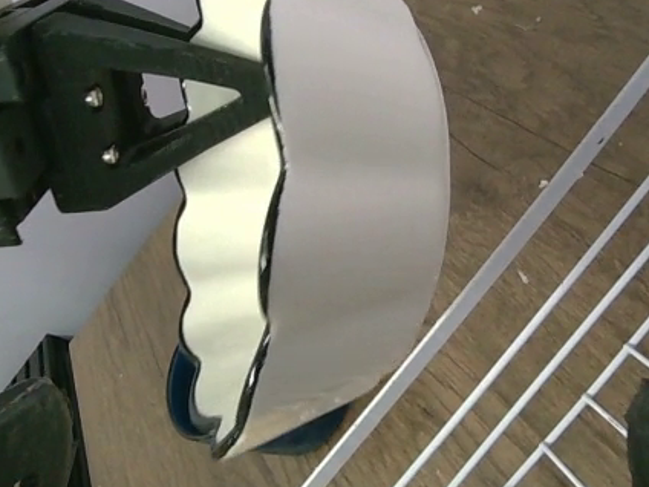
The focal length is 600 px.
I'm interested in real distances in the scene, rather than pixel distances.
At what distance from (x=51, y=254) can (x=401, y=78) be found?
68.9 centimetres

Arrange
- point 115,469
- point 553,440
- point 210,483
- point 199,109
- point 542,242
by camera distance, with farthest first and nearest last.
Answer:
point 115,469 → point 210,483 → point 542,242 → point 553,440 → point 199,109

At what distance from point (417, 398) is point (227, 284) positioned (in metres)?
0.193

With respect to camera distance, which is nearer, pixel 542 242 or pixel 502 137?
pixel 542 242

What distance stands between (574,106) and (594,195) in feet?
0.218

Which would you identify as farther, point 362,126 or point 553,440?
point 553,440

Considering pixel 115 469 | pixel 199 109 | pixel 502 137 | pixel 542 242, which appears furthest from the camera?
pixel 115 469

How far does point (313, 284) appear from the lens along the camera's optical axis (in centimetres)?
11.5

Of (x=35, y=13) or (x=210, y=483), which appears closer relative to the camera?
(x=35, y=13)

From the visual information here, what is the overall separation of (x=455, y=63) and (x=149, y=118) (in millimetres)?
293

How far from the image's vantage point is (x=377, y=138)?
118 millimetres

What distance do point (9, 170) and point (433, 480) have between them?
0.265 m

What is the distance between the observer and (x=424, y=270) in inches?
5.23

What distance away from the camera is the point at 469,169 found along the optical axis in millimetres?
403

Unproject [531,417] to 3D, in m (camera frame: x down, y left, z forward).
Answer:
(0.089, -0.107, 0.310)

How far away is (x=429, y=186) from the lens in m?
0.128

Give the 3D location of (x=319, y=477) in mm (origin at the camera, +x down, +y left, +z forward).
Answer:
(91, 2, 239)

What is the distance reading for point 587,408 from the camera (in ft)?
0.964

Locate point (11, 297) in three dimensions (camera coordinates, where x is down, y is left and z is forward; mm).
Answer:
(65, 376, 729)

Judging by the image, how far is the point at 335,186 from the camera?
0.370ft

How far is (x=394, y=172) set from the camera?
0.122 meters

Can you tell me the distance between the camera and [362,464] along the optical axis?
0.370m
